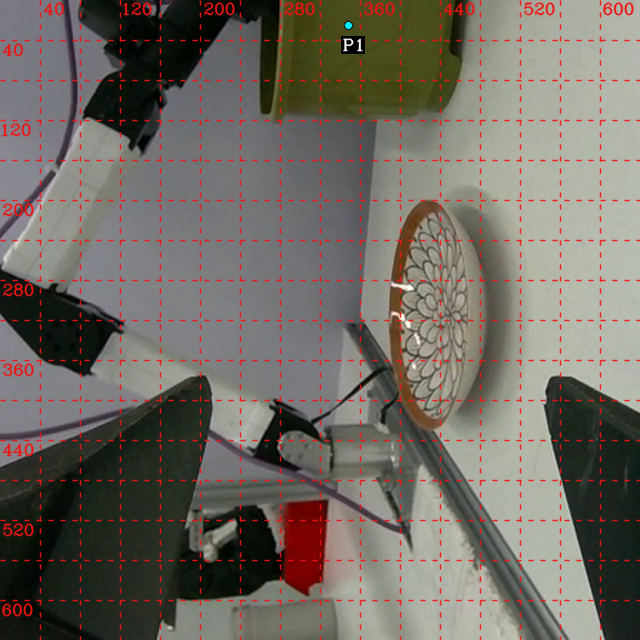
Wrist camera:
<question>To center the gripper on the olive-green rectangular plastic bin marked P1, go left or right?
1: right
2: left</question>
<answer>2: left</answer>
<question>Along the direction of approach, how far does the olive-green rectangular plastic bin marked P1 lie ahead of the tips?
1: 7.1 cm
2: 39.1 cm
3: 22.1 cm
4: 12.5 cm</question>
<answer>2: 39.1 cm</answer>
